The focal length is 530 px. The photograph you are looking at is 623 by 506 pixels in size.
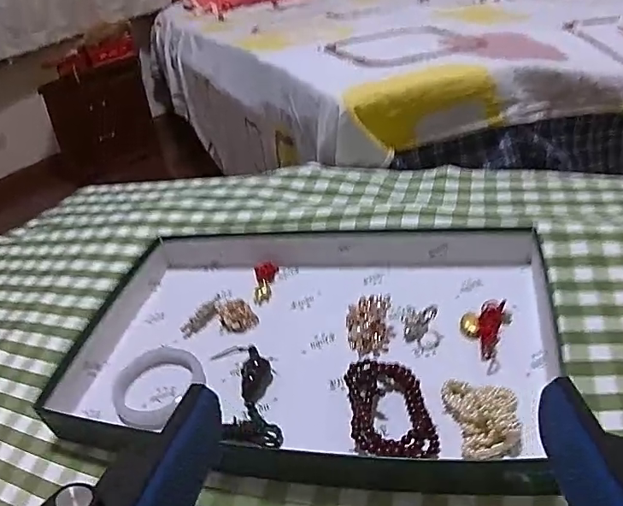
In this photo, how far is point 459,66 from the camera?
666 millimetres

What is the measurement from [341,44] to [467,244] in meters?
0.610

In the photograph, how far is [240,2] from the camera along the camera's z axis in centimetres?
193.3

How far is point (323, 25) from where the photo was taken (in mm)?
1088

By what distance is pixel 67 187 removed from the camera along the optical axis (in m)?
2.142

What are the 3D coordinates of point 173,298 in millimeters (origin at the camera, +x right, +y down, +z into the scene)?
(-120, 39, 440)

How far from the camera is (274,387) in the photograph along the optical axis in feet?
1.097

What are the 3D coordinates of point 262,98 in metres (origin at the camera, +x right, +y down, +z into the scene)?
(-0.087, -0.263, 0.871)

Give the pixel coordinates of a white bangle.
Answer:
[160, 383]

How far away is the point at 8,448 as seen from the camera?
323 millimetres

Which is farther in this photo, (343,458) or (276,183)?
(276,183)

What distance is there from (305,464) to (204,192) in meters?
0.412

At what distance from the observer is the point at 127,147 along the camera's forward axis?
2.214 m

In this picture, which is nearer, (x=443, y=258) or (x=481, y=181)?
(x=443, y=258)

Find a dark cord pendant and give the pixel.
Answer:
(255, 376)

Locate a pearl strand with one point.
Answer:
[484, 416]

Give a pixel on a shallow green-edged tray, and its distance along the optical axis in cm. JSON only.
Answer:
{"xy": [479, 282], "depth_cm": 38.1}

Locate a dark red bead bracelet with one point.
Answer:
(391, 409)

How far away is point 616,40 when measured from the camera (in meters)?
0.840

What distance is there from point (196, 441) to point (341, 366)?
0.242 metres

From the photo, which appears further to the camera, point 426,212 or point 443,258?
point 426,212

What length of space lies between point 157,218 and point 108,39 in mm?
1852
